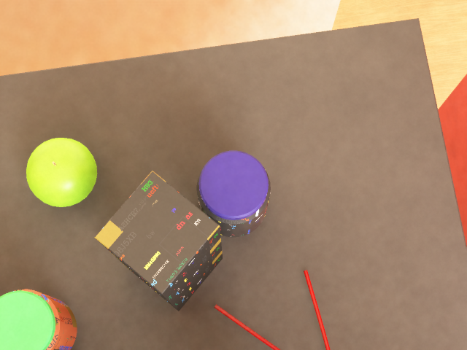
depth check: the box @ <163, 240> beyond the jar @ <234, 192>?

No

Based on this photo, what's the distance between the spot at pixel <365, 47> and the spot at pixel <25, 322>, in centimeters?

50.7 cm

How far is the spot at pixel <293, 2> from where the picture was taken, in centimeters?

153.5 cm

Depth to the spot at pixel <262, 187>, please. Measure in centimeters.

85.3 cm

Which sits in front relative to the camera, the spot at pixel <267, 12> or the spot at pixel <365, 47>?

The spot at pixel <365, 47>

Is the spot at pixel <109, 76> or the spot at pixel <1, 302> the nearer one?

The spot at pixel <1, 302>

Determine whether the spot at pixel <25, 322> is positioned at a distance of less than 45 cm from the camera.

No

